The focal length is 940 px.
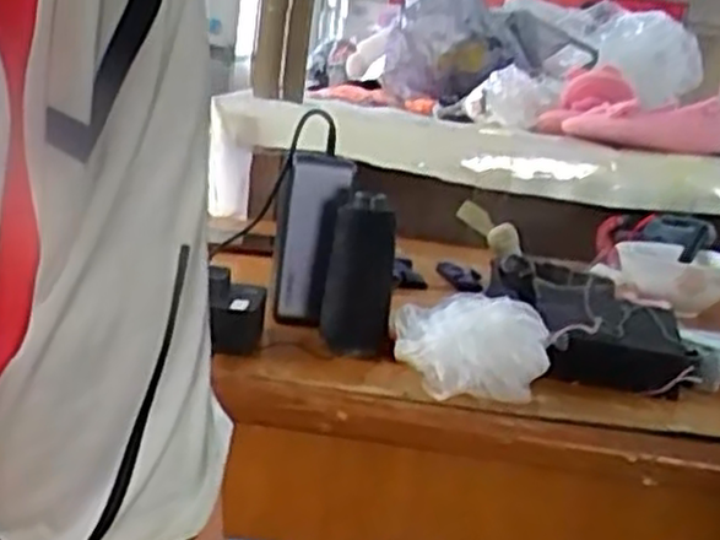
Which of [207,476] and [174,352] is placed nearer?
[174,352]

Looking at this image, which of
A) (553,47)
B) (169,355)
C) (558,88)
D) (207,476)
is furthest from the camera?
(553,47)

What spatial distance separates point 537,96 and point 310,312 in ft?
2.917

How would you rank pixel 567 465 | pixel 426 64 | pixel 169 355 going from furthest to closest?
pixel 426 64 → pixel 567 465 → pixel 169 355

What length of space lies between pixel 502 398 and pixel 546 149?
820 mm

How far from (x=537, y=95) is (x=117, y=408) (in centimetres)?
131.2

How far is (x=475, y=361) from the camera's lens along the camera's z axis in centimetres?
61.0

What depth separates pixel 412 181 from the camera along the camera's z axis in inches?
52.87

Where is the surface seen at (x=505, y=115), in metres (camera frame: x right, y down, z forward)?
(0.225, -0.237, 1.458)

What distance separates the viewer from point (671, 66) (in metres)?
2.349

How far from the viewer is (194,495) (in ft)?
1.025

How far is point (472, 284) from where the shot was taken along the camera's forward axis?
0.994 meters

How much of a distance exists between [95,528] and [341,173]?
1.568 feet

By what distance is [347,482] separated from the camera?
23.89 inches

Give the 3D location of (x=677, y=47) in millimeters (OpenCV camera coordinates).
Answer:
(805, -564, 2413)

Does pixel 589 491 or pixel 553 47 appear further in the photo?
pixel 553 47

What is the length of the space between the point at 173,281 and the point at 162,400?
3.7 centimetres

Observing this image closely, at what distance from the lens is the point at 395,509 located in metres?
0.607

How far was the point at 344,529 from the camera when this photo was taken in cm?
60.1

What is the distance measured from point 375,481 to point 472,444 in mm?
67

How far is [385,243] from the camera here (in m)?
0.669

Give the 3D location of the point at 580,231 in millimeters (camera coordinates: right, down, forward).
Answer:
(296, -52, 1273)
